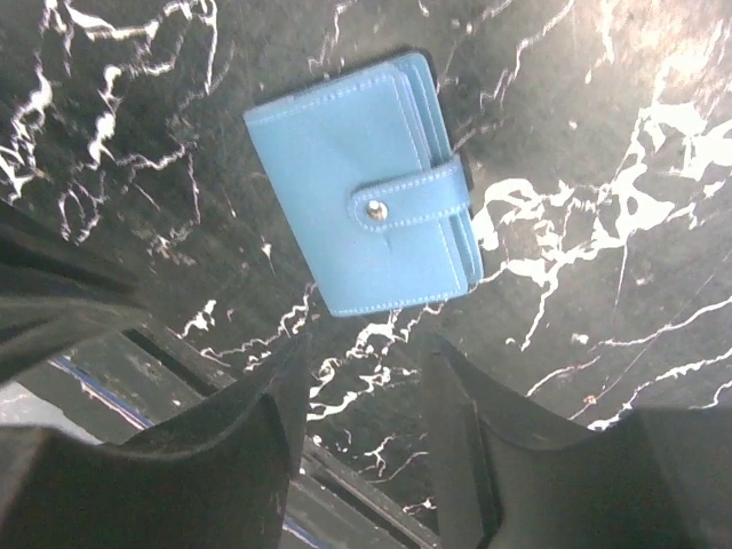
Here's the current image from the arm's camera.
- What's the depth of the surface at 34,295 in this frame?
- The surface at 34,295 sits about 0.164 meters away.
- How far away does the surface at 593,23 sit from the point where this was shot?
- Depth: 0.174 meters.
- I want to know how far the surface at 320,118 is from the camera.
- Roughly 0.197 meters from the viewpoint.
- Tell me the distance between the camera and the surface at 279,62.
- Its depth is about 0.207 meters.
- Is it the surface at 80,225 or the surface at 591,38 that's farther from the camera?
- My answer is the surface at 80,225.
